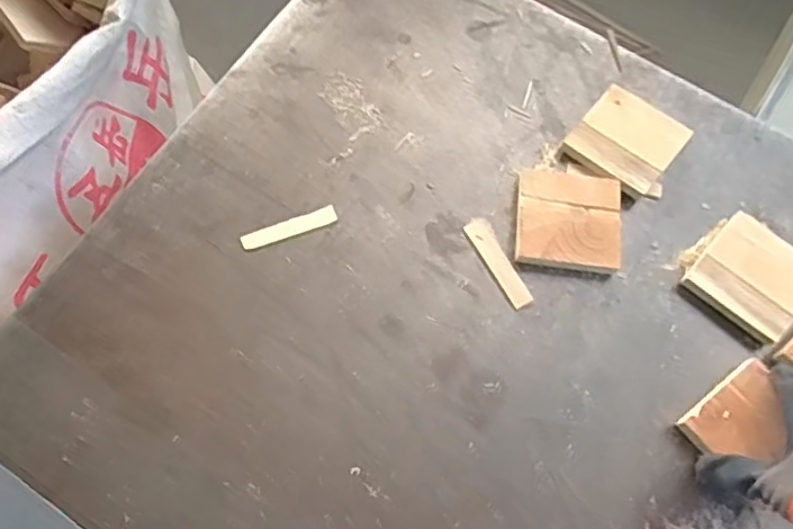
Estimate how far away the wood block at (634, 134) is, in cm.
59.3
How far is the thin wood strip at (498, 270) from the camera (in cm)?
55.8
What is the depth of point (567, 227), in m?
0.558
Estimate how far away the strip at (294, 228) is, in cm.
56.5
